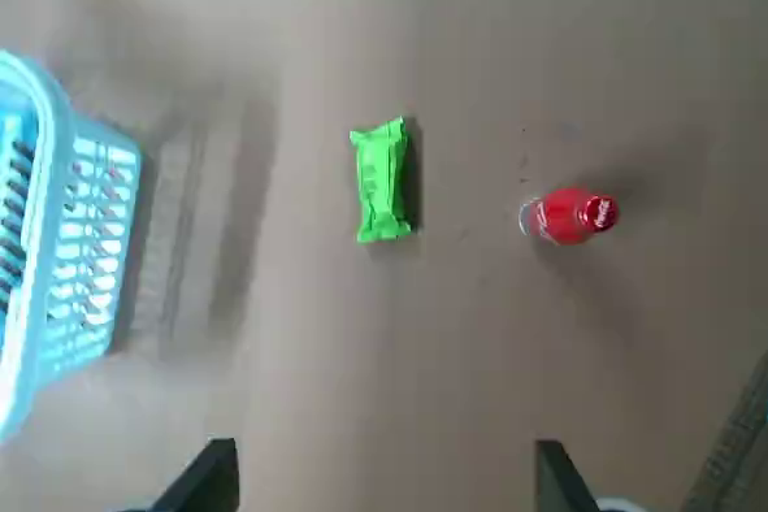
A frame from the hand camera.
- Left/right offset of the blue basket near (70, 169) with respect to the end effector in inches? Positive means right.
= -11.2
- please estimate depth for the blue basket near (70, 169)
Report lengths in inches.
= 16.5
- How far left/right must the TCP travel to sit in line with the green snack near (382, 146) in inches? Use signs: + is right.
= -1.1
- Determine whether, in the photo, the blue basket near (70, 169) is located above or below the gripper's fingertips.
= above
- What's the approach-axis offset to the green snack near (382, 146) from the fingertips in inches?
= 15.0
